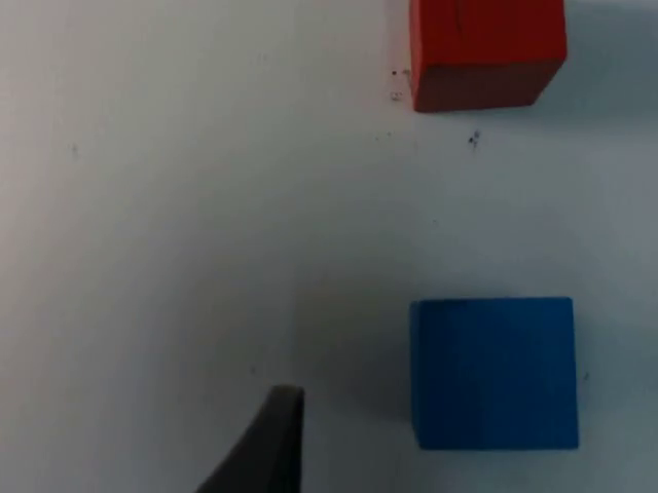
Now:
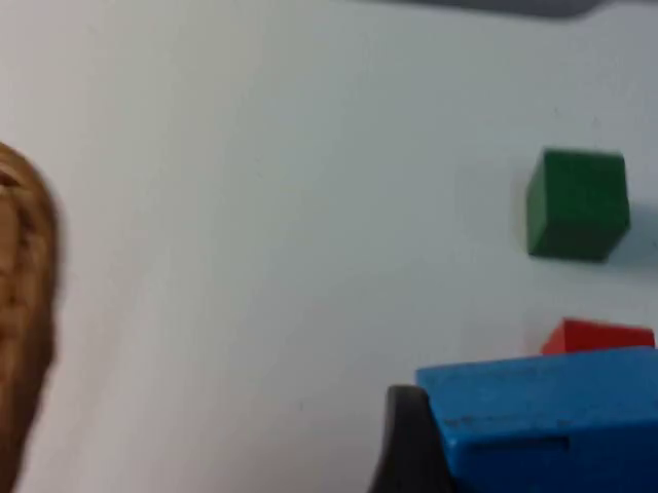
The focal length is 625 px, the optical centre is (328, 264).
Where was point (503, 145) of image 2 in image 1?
out of view
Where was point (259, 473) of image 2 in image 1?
[61, 259]
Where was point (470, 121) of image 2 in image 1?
out of view
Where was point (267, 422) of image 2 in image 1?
[59, 194]
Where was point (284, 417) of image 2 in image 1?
[79, 184]
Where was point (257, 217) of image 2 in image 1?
out of view
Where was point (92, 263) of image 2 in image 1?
out of view
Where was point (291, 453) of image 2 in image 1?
[97, 227]
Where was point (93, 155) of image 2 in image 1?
out of view
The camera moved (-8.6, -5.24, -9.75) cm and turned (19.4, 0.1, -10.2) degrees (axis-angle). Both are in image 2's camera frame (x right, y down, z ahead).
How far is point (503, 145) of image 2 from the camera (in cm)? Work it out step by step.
Match in image 1: out of view, so can't triangulate
Depth by eye: about 44.9 cm
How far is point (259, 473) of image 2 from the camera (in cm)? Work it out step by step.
Match in image 1: (61, 259)
Lens distortion: small
With the camera's turn undone = (61, 259) rotated by (-19.4, -0.1, 10.2) degrees = (34, 426)
Parallax in x = 34 - 259 = -225 px
Pixels from centre = 34 - 328 = -294 px
Depth = (focal length * move right - pixels from centre * move ahead) / parallax = (625 * (-8.6) - (-294) * (-9.75)) / (-225) = (-5375 - 2866.5) / (-225) = -8241.5 / (-225) = 36.6 cm
